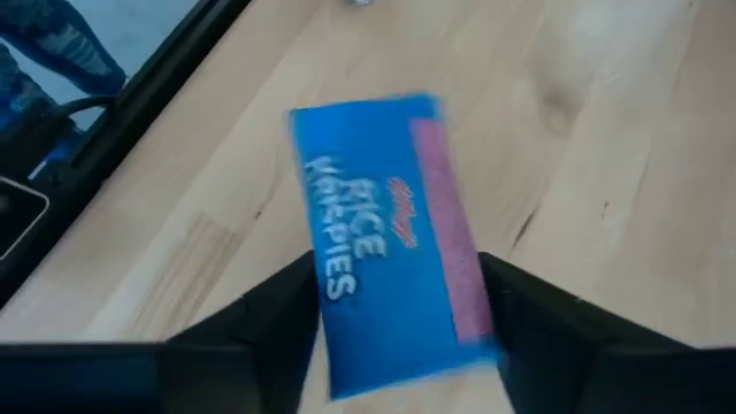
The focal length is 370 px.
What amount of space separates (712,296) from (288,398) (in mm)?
243

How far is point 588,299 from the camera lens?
20.3cm

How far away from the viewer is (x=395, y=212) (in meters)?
0.085

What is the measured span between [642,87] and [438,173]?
0.765ft

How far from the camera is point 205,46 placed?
257mm

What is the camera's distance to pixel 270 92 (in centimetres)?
24.2

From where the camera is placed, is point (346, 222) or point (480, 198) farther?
point (480, 198)

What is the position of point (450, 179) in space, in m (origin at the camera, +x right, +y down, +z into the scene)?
(0.020, -0.006, 0.089)

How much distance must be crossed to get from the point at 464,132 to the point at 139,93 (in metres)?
0.208

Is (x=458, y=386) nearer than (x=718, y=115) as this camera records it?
Yes

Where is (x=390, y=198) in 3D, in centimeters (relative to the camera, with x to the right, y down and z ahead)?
(0.6, -0.1, 8.6)

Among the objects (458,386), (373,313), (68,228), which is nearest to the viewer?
(373,313)

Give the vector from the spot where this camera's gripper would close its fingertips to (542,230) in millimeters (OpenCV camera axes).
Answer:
(91, -4, 105)

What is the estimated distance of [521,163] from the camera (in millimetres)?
226

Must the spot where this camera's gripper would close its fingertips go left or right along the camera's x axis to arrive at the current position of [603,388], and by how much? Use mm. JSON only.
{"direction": "right", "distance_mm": 25}

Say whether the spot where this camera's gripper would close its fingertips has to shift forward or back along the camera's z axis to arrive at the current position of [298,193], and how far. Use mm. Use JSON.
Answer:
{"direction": "forward", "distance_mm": 112}

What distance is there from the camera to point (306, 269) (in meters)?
0.090

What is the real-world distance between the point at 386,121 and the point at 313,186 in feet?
0.081

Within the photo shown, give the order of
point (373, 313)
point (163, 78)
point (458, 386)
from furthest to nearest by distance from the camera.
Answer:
point (163, 78)
point (458, 386)
point (373, 313)

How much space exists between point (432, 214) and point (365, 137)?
25 mm

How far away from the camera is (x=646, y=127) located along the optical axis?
0.233 m

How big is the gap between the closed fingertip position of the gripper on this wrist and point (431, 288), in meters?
0.028

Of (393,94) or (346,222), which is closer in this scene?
(346,222)

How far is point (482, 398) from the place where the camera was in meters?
0.189

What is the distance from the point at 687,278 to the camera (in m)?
0.206

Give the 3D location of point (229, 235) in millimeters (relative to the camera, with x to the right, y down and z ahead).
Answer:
(-79, 18, 214)
